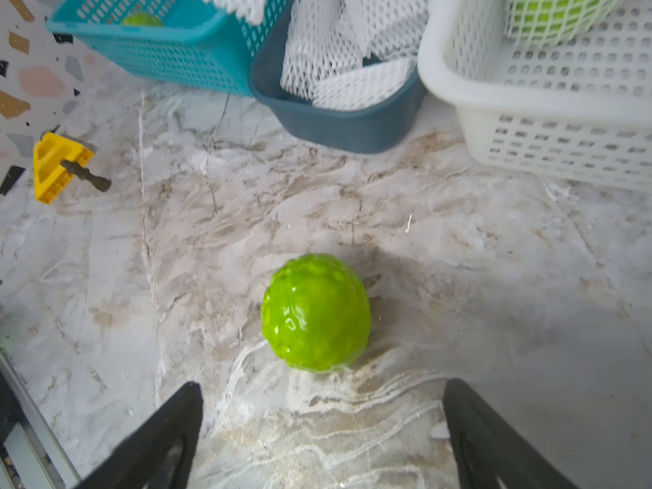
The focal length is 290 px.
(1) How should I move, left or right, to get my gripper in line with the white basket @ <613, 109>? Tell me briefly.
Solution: To line up with the white basket @ <613, 109>, the gripper must shift right.
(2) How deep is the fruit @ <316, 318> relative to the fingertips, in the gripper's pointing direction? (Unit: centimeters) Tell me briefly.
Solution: For the fingertips to be even with the fruit @ <316, 318>, the arm must advance 6.5cm.
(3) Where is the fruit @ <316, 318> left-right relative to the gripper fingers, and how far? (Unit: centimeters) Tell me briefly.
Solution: In the left-right direction, the fruit @ <316, 318> is displaced from the claw by 0.5cm left.
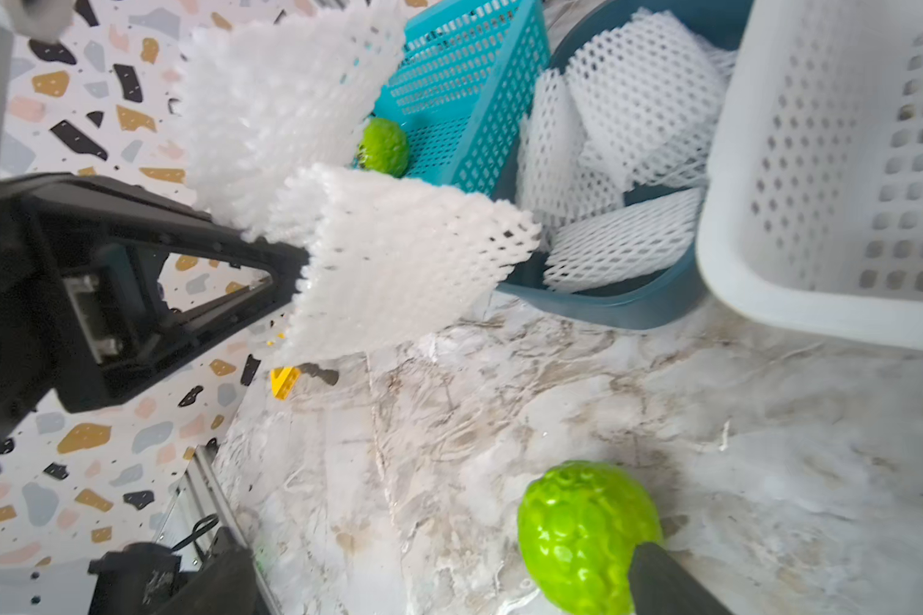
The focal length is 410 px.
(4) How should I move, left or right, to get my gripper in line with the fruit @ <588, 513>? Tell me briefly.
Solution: To line up with the fruit @ <588, 513>, the gripper must shift right.
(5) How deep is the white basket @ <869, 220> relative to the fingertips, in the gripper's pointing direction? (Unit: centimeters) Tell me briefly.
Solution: For the fingertips to be even with the white basket @ <869, 220>, the arm must advance 15.7cm.
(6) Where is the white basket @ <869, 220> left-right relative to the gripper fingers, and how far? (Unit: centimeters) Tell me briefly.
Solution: In the left-right direction, the white basket @ <869, 220> is displaced from the claw by 22.3cm right.
